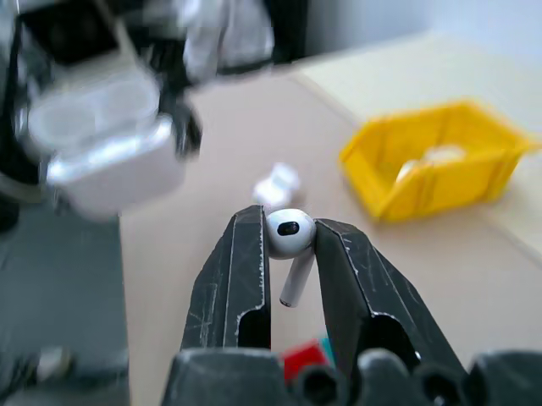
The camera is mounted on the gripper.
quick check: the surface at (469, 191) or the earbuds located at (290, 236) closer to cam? the earbuds located at (290, 236)
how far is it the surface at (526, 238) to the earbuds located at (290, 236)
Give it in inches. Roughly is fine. 13in
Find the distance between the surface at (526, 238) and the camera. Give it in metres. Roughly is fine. 0.33m
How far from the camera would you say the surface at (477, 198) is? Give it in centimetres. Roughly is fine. 37cm
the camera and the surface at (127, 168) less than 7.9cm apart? nope
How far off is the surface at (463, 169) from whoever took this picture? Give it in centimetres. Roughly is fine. 33cm
